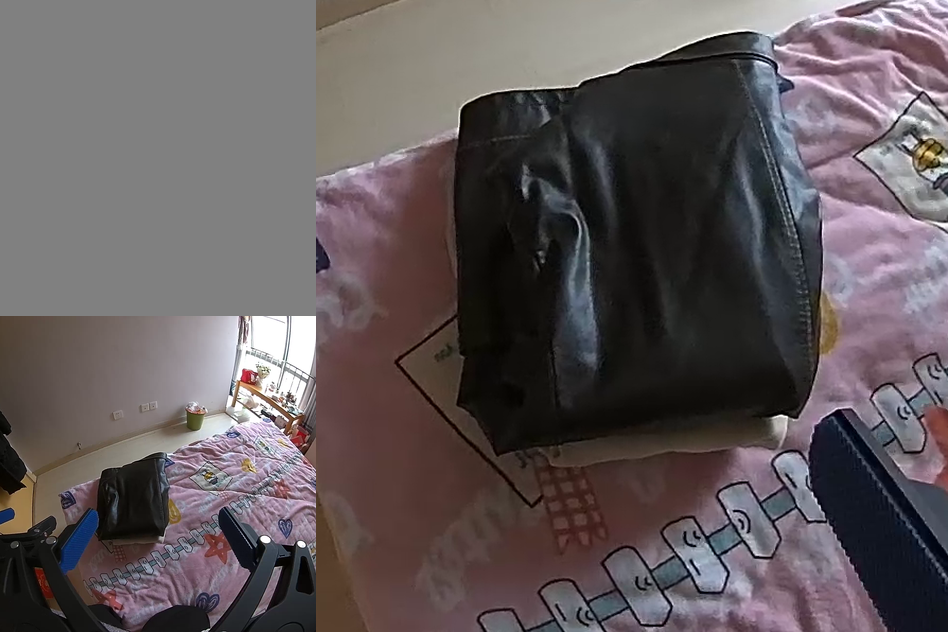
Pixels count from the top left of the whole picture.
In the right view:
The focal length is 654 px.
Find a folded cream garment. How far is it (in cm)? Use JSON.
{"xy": [678, 441], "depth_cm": 48.4}
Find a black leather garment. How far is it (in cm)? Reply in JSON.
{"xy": [630, 240], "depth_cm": 51.2}
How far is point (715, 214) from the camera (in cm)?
50.6
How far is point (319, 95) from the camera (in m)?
1.317
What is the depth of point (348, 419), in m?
0.563
